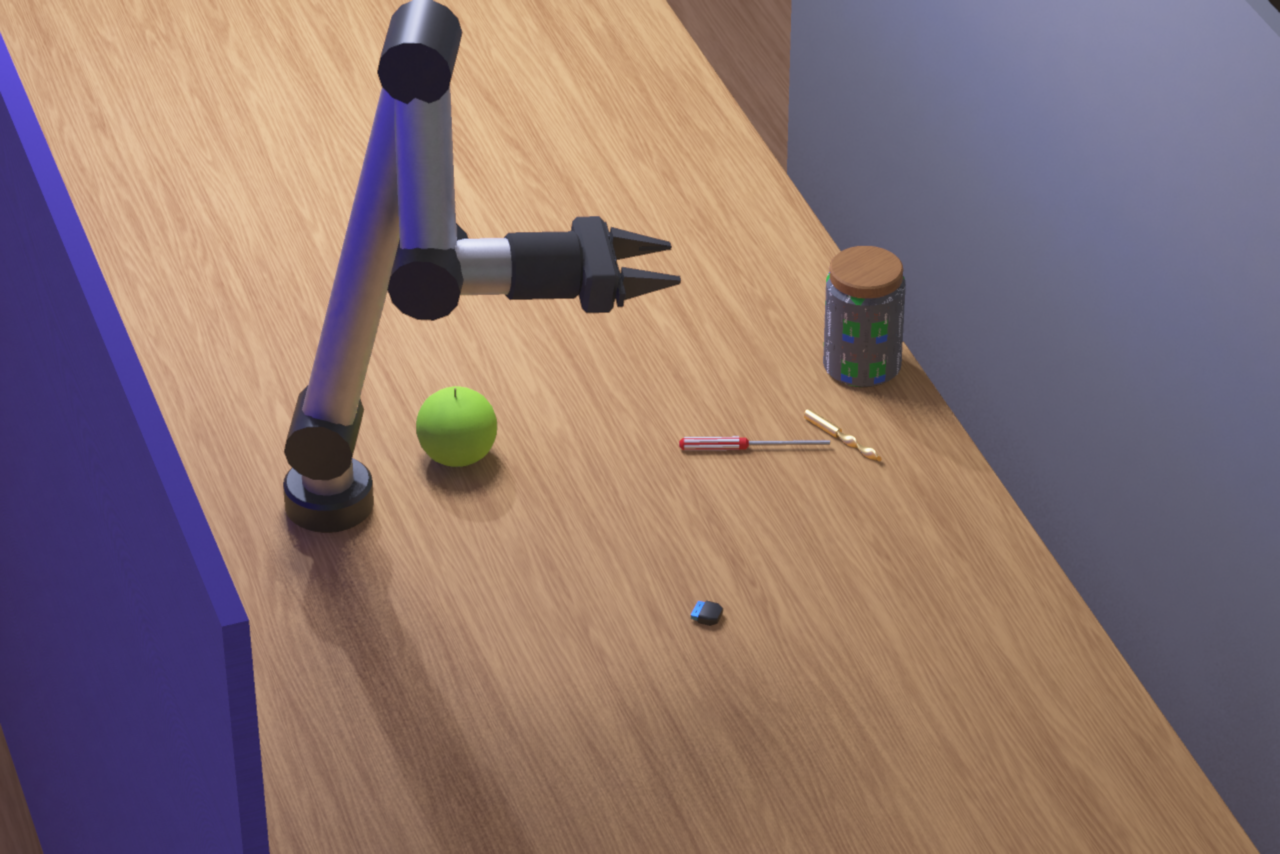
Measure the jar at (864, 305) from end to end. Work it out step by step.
Real size: about 14.3 cm
Edge pixels: (860, 386), (867, 246)
Size in pixels = sqrt((867 - 860)^2 + (386 - 246)^2) = 140 px
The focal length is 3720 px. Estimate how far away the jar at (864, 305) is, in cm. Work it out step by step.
Depth = focal length * real size / size in pixels = 3720 * 14.3 / 140 = 380.0 cm
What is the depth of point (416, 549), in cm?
355.8
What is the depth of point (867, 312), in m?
3.692
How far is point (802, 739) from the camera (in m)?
3.348
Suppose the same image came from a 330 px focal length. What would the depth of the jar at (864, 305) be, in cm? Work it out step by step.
Depth = focal length * real size / size in pixels = 330 * 14.3 / 140 = 33.7 cm
